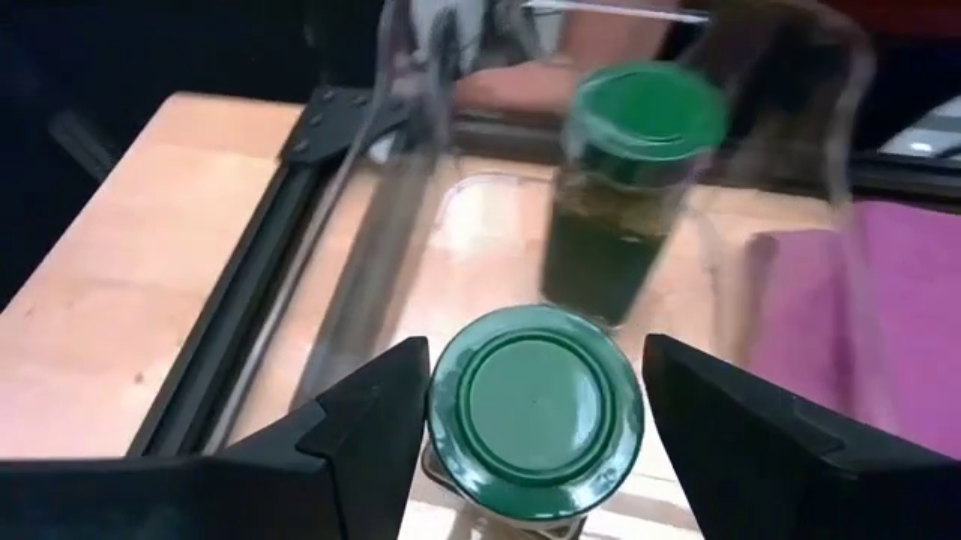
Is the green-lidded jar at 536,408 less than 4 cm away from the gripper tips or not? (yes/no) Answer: Yes.
